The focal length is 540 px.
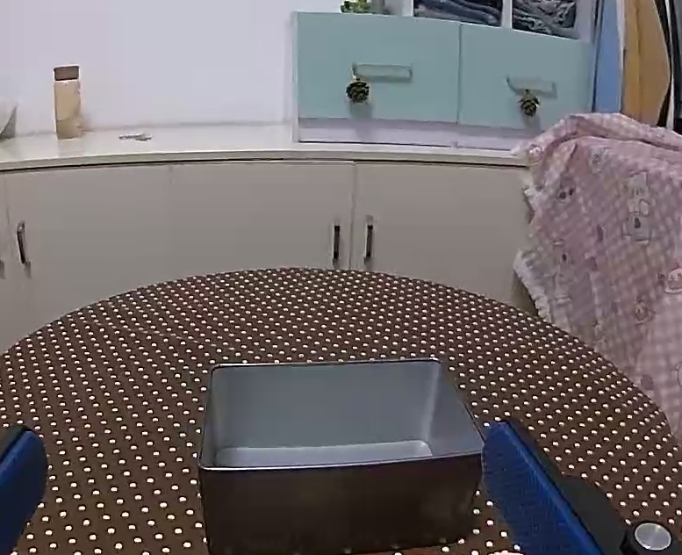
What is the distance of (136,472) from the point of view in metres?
0.306

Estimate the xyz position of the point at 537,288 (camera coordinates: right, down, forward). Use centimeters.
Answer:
(45.6, 2.5, 119.8)

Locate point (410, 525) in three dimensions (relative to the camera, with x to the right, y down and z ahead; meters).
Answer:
(0.039, 0.128, 0.260)

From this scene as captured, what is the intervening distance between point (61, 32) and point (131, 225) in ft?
2.342

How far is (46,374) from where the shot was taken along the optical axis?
1.283 feet

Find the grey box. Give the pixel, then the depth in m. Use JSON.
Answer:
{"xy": [334, 479], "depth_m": 0.238}

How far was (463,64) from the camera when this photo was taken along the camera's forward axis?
44.76 inches

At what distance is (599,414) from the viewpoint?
0.384 m

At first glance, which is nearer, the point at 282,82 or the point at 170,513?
the point at 170,513

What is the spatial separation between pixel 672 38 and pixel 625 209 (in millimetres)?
598

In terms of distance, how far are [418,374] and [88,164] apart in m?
0.916

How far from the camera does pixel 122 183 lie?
1.024 m

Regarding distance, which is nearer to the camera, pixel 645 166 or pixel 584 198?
pixel 645 166

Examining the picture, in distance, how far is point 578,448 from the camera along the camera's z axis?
0.347 m

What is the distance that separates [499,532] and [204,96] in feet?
4.512

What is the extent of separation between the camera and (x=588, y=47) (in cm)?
115.0

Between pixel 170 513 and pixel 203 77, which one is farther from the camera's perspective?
pixel 203 77

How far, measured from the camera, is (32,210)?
1.006 meters
